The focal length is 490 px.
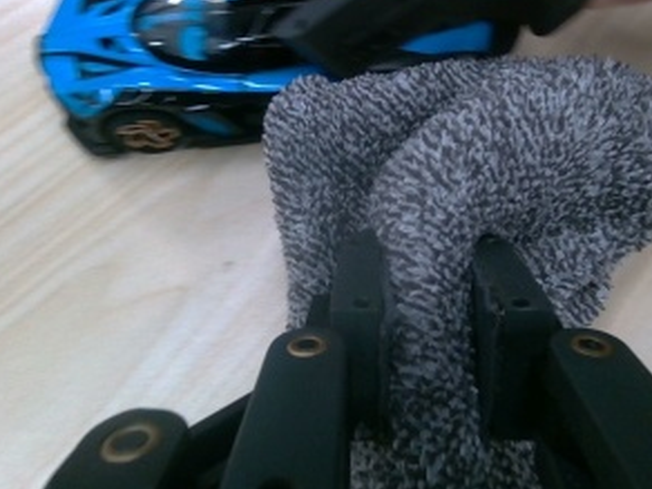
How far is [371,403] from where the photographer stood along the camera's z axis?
0.222 feet

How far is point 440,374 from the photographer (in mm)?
71

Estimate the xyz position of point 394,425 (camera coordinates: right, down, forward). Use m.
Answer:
(0.010, 0.027, 0.072)

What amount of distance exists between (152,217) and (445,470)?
0.397 feet

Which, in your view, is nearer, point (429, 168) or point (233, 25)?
point (429, 168)

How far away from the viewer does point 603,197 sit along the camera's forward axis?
0.275ft

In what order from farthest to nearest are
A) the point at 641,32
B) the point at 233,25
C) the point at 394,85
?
the point at 641,32
the point at 233,25
the point at 394,85

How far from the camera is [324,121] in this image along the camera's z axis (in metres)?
0.091

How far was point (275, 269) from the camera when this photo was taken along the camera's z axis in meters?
0.154

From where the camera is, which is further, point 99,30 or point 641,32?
point 641,32

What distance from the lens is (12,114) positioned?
0.554 ft

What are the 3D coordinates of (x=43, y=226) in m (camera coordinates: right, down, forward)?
(-0.086, -0.006, 0.157)

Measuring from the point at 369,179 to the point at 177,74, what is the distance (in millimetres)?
83

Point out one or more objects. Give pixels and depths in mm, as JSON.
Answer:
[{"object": "grey cloth", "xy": [525, 161], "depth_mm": 79}, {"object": "car", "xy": [159, 48], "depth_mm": 148}]

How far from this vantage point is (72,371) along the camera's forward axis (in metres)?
0.144

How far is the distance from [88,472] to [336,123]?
0.214 ft

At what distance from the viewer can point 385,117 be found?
89 millimetres

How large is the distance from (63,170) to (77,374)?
6.4 centimetres
